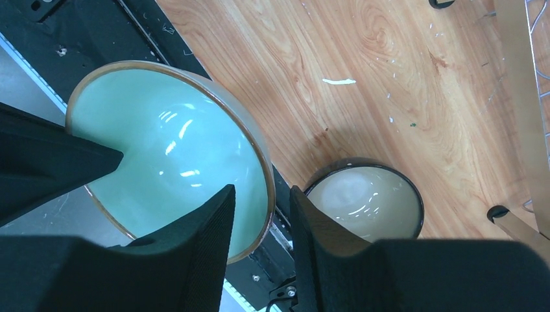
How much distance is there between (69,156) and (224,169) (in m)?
0.082

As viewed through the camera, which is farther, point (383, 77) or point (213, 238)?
point (383, 77)

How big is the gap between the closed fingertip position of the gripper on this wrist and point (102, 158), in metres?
0.094

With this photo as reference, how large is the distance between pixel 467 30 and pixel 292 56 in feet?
0.559

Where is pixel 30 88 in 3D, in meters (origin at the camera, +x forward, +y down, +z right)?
(0.304, -0.072, -0.266)

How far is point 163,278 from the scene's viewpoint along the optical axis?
49 mm

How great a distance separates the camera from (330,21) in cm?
27.0

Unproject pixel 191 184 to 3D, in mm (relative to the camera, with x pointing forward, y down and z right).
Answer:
(183, 20, -53)

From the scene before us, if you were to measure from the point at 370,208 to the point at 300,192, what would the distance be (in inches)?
8.65

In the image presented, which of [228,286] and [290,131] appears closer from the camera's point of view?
[290,131]

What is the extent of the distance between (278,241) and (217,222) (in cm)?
28.8

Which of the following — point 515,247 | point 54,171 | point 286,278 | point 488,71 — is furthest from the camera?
point 286,278

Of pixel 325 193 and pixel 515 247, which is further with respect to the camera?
pixel 325 193

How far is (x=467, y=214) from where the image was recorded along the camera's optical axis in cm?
33.8

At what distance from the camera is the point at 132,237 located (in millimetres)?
171

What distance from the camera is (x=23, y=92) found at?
0.306 m

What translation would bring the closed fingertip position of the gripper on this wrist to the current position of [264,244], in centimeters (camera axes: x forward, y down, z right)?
(21.7, 9.8, -0.5)

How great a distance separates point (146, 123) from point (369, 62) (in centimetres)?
22.2

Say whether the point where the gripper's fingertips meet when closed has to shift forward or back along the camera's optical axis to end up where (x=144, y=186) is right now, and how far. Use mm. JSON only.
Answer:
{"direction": "forward", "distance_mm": 31}

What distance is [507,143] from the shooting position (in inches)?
12.03

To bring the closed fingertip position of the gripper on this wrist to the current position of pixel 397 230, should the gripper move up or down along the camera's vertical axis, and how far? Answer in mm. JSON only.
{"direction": "down", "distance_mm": 60}

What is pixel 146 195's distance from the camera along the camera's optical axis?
18.1 cm

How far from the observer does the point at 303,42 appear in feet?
0.914

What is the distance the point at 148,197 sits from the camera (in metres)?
0.181

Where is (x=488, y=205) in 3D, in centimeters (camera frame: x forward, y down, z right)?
(33.3, 6.2, 26.1)

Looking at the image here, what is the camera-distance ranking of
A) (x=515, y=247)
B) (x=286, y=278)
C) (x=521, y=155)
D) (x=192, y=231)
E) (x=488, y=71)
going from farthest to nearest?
1. (x=286, y=278)
2. (x=521, y=155)
3. (x=488, y=71)
4. (x=192, y=231)
5. (x=515, y=247)

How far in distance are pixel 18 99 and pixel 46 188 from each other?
24.9 centimetres
